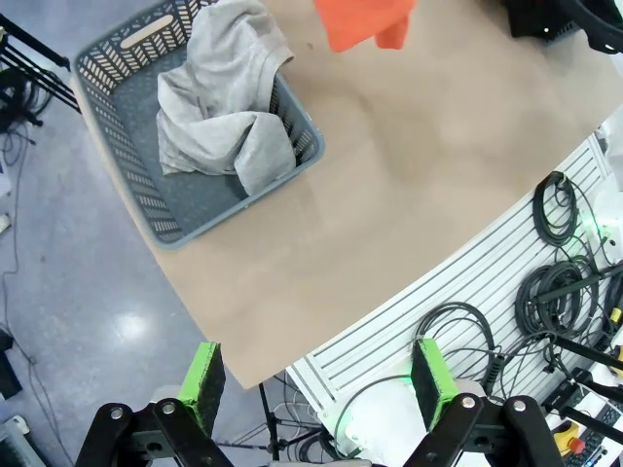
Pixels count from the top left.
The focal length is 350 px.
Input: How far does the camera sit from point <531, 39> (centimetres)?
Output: 57.4cm
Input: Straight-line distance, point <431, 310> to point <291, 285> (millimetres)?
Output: 340mm
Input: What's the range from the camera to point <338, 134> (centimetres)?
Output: 51.7cm
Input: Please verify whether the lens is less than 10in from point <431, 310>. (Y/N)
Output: N
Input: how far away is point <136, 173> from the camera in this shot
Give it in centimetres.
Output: 41.2cm
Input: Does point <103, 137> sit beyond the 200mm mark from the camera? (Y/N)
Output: Y
